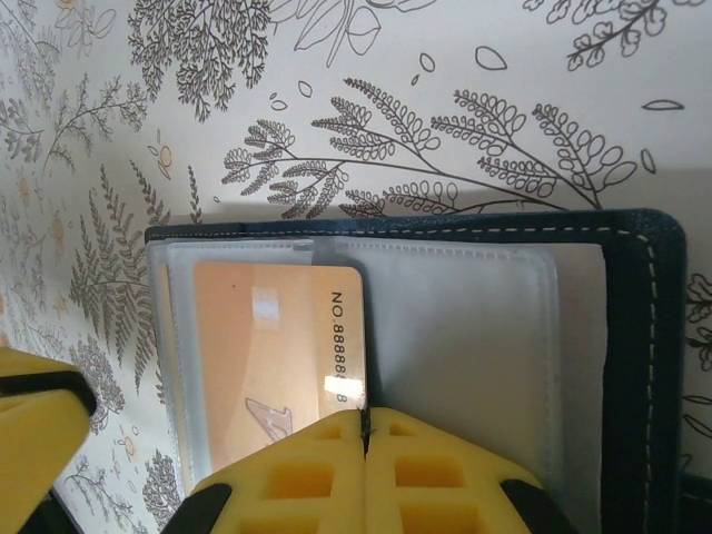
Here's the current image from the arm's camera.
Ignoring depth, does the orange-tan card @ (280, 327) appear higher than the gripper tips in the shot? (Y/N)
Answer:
Y.
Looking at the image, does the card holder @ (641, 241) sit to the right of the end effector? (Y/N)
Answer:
Y.
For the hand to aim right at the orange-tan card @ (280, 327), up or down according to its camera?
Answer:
up
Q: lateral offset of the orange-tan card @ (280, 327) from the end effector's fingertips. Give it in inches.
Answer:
0.8 to the left
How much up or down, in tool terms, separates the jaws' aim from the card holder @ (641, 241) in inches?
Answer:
1.9 up
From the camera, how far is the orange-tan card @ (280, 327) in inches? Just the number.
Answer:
4.1
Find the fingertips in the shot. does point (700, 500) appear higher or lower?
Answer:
Lower.
